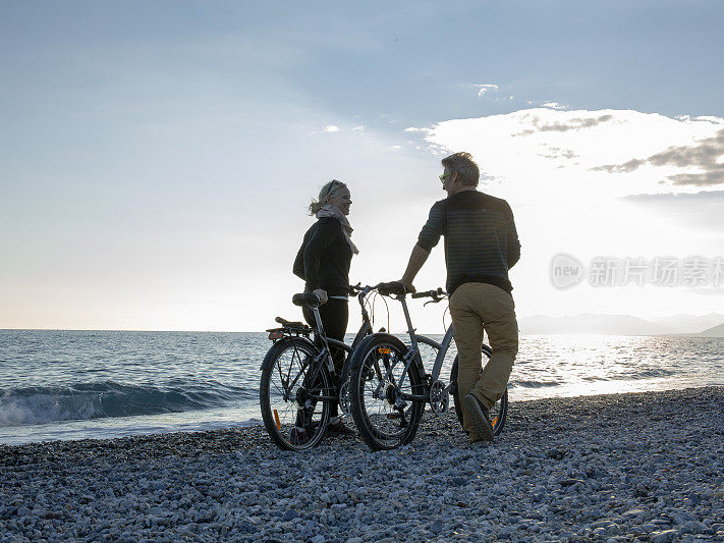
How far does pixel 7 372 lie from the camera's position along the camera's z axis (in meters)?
22.0

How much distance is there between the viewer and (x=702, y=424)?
6.91 metres

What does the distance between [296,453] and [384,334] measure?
136 cm

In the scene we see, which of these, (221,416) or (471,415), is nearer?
(471,415)

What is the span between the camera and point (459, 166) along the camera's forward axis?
5.25 metres

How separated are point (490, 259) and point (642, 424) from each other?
380 centimetres

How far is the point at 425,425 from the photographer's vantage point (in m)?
7.02

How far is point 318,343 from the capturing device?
553cm

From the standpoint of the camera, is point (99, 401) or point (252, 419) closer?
point (252, 419)

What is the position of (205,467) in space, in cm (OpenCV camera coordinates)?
(-135, 168, 483)

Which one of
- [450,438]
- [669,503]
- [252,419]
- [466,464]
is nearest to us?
[669,503]

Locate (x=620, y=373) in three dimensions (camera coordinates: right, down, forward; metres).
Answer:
(10.79, 4.25, 23.14)

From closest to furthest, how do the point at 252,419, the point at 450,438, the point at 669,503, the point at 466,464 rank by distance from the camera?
the point at 669,503 < the point at 466,464 < the point at 450,438 < the point at 252,419

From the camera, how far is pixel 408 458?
4713 mm

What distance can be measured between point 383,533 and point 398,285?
274 centimetres

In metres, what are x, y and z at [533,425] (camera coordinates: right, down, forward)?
(2.15, 1.94, 7.00)

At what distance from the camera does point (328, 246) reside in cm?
580

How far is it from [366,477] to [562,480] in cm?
140

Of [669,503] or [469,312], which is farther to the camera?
[469,312]

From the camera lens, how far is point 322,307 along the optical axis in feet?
19.1

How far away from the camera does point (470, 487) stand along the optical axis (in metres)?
3.82

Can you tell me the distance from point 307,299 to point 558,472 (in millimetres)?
2605

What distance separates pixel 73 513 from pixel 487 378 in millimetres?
3385
